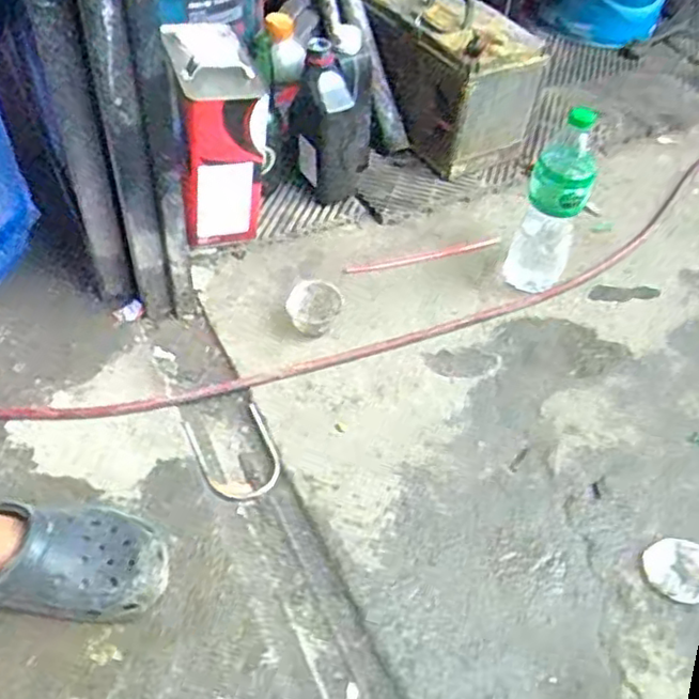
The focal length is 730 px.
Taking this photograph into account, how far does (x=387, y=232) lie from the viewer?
3.652ft

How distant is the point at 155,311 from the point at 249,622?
442mm

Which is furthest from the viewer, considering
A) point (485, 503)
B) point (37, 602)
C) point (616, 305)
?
point (616, 305)

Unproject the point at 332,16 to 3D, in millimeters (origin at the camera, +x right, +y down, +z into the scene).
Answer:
(-25, -511, 1123)

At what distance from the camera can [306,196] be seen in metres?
1.139

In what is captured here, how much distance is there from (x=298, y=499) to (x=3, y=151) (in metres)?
0.590

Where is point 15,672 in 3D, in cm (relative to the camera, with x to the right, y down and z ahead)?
(-31.1, 30.1, 68.3)

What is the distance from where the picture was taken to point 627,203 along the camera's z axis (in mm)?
1142

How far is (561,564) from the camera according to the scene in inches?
30.16

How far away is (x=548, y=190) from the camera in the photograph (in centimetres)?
89.7

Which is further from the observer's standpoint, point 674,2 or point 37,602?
point 674,2

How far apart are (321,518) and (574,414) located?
1.087 ft

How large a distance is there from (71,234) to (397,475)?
646 mm

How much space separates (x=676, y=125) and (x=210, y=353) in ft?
2.880

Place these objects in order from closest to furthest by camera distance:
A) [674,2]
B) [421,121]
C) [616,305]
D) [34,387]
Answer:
[34,387], [616,305], [421,121], [674,2]

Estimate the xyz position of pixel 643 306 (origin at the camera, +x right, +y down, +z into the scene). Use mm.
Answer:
(404, -59, 1004)

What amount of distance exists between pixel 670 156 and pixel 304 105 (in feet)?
2.047

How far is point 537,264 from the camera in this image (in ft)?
3.313

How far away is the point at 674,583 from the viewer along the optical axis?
0.742 m

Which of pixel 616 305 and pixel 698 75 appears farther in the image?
pixel 698 75

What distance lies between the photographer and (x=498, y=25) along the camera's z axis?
1063 mm

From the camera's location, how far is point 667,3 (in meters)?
1.346

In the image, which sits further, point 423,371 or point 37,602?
point 423,371
